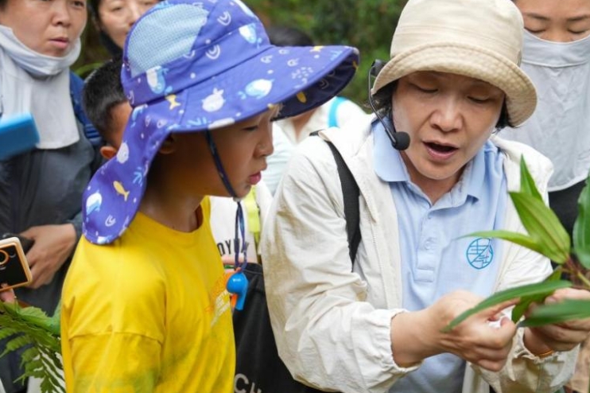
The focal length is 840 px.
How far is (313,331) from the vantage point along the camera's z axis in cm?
189

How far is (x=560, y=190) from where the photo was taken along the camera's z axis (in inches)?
108

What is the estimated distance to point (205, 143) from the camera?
1825 millimetres

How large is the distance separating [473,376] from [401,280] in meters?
0.32

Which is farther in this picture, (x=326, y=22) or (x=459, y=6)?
(x=326, y=22)

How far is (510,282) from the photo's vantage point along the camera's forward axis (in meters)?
2.04

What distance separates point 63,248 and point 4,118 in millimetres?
575

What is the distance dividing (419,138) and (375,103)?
0.20m

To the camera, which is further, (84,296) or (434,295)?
(434,295)

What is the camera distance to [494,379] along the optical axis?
1994mm

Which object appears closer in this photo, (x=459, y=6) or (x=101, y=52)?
(x=459, y=6)

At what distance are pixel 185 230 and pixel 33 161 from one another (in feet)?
4.61

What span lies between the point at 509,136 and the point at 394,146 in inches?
35.5

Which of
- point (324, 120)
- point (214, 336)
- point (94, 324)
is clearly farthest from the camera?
point (324, 120)

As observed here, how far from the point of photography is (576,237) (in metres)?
1.38

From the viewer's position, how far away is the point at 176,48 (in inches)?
69.4

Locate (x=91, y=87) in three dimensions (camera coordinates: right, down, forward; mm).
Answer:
(-702, -375, 2949)

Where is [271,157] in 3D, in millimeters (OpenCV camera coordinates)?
(-96, -160, 3499)

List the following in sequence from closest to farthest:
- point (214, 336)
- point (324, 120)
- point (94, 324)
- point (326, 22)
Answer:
point (94, 324), point (214, 336), point (324, 120), point (326, 22)

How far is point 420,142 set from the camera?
2002 mm

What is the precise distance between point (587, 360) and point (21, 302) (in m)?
1.96

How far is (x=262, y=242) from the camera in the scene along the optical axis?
81.2 inches

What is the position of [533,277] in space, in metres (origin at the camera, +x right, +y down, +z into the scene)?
(0.58, 0.20, 2.04)
